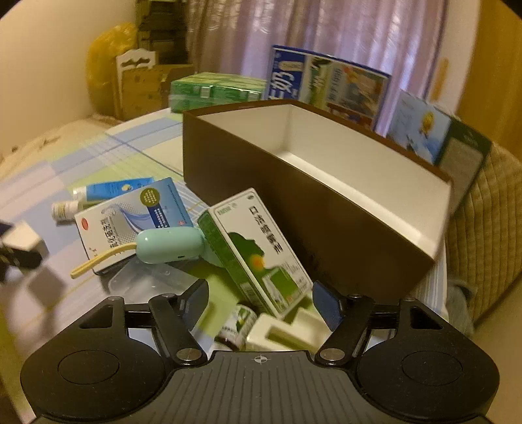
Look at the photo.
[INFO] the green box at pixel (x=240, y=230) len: 11.2 centimeters.
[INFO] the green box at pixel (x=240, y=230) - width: 6.1 centimeters.
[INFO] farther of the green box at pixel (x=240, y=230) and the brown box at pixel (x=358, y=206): The green box.
